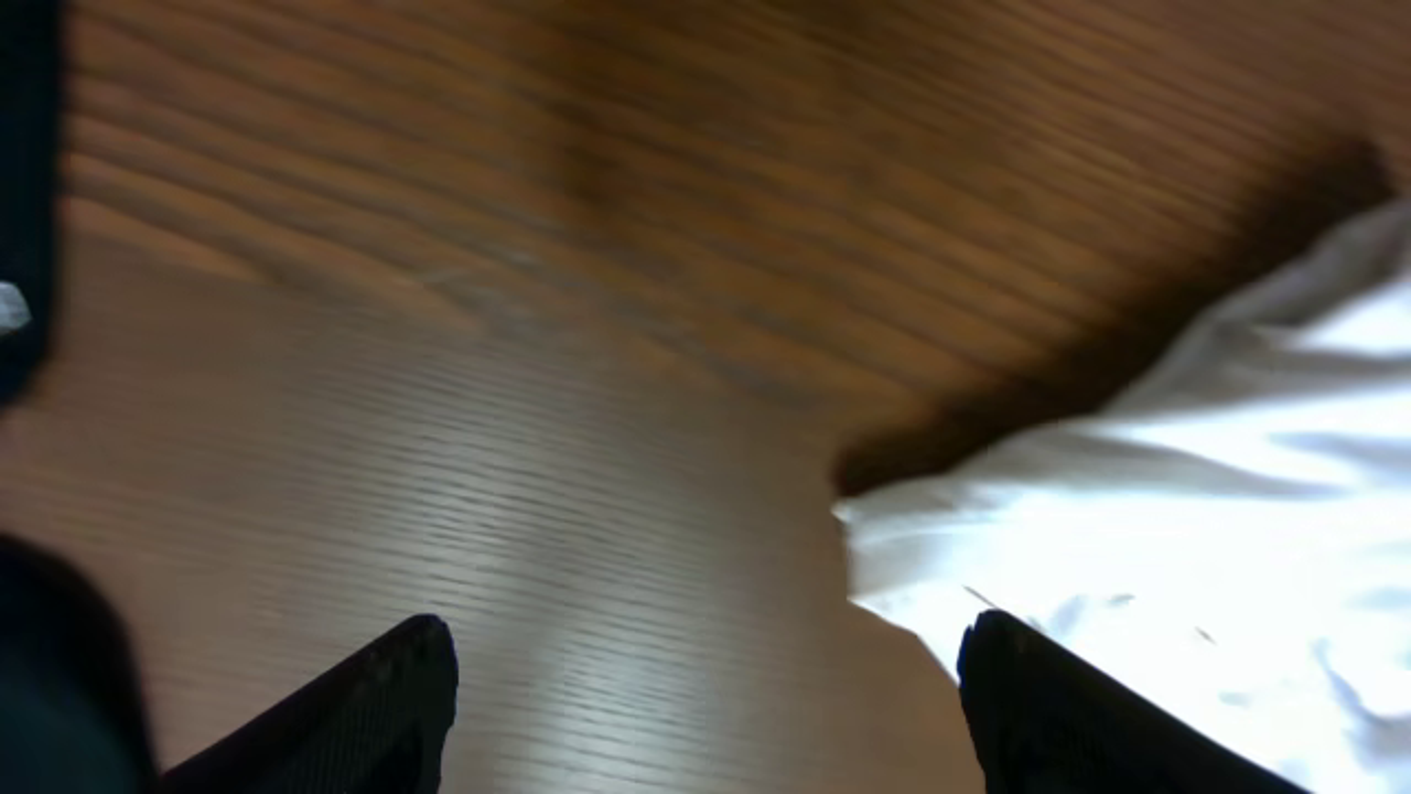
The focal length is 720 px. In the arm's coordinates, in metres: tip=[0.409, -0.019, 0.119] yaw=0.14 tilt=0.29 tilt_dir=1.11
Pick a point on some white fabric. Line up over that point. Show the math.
White fabric: at (1178, 526)
Going straight down, the gripper lands at: (638, 417)
Gap right in the picture ≈ 0.149 m
Gap up in the picture ≈ -0.025 m
Picture right, in the arm's axes = (cos(yaw), sin(yaw)) = (cos(0.14), sin(0.14)) = (0.990, 0.140)
Picture up, in the arm's axes = (-sin(yaw), cos(yaw)) = (-0.140, 0.990)
Move = gap right * picture right + gap up * picture up = 0.149 * (0.990, 0.140) + (-0.025) * (-0.140, 0.990) = (0.151, -0.004) m
Goal = tip + move = (0.409, -0.019) + (0.151, -0.004) = (0.560, -0.023) m
Distance to move = sqrt(0.151^2 + (-0.004)^2) = 0.151 m
Lined up before the move (within 0.02 m)? 0.151 >= 0.02, so no
